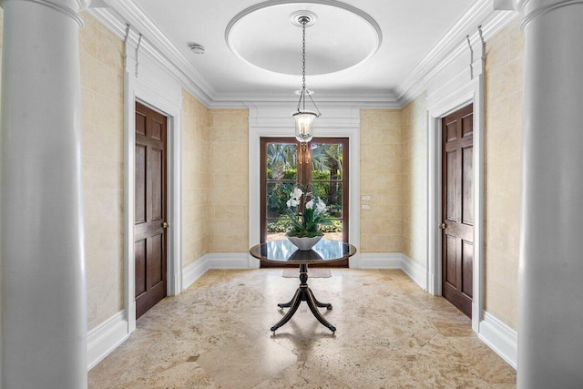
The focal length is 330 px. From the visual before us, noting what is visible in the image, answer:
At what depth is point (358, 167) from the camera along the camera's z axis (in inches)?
193

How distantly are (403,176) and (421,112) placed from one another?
3.51ft

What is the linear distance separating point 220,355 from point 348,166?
3347 millimetres

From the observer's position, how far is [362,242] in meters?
4.96

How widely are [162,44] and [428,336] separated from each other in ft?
11.6

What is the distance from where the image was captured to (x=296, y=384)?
2068mm

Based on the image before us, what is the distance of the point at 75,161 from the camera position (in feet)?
4.07

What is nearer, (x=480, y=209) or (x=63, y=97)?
(x=63, y=97)

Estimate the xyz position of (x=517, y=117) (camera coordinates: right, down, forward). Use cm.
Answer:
(160, -55, 232)

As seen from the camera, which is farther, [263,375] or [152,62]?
[152,62]

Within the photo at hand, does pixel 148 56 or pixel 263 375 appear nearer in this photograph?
pixel 263 375

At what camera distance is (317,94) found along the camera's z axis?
4.80 m

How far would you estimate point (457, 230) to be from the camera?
11.2ft

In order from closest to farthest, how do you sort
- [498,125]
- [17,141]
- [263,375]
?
[17,141] → [263,375] → [498,125]

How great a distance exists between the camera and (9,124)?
3.76 ft

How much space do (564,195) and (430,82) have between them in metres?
3.09

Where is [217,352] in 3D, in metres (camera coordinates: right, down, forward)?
(-0.56, 1.20, 2.49)

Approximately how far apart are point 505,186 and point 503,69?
2.94ft

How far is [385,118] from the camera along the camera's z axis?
4922 mm

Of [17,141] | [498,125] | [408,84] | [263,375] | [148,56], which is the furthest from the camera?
[408,84]

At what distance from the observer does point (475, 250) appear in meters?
2.85

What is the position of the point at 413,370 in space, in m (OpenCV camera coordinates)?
(0.83, 1.20, 2.23)

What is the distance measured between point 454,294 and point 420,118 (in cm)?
215
